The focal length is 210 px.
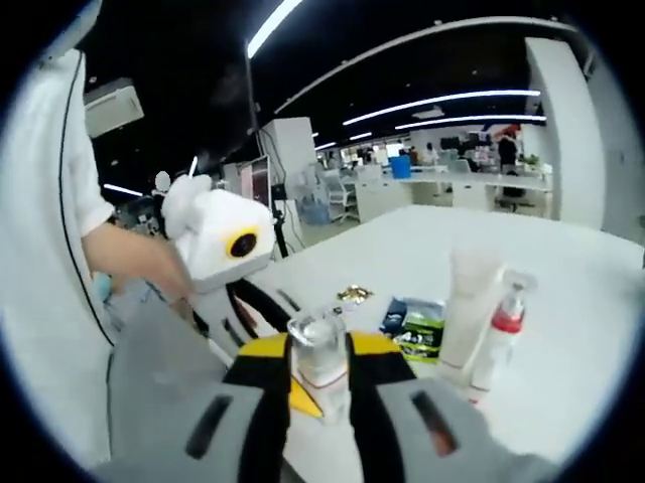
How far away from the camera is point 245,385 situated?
0.056 metres

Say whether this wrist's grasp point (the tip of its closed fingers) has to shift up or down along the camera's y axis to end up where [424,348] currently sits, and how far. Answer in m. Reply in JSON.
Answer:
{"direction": "down", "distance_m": 0.113}

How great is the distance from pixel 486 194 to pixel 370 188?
168.2 centimetres

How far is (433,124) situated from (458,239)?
5332 mm

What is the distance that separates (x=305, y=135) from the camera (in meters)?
4.575

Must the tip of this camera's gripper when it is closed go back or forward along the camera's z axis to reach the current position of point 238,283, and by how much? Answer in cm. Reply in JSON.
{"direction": "forward", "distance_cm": 4.5}

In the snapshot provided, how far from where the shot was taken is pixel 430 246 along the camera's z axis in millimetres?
606

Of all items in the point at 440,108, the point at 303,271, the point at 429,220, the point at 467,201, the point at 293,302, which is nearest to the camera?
the point at 293,302

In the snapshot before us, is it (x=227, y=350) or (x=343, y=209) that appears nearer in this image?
(x=227, y=350)

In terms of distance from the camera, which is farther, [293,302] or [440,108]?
[440,108]

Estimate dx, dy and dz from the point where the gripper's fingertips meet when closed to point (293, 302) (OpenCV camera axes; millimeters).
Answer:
(-34, -2, 47)

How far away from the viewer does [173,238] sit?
132mm

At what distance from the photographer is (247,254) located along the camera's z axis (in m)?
0.150

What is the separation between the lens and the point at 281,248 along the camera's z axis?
970mm

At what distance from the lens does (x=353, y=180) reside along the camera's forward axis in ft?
10.919

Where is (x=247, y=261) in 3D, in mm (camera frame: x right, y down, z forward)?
(-57, 16, 157)

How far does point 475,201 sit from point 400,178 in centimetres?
119.3

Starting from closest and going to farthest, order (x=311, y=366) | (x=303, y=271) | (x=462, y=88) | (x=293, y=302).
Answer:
1. (x=311, y=366)
2. (x=293, y=302)
3. (x=303, y=271)
4. (x=462, y=88)

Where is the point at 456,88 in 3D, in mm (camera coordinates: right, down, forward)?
(2764, -3117, 2774)

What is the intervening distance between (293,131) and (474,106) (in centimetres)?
454.5

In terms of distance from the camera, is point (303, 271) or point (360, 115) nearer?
point (303, 271)

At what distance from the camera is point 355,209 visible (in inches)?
147.52

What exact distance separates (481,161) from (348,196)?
309.7 centimetres

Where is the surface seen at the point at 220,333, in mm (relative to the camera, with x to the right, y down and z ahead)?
(-71, 66, 127)

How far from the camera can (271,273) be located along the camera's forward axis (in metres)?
0.653

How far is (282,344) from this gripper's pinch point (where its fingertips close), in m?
0.047

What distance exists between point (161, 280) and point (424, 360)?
34.8 cm
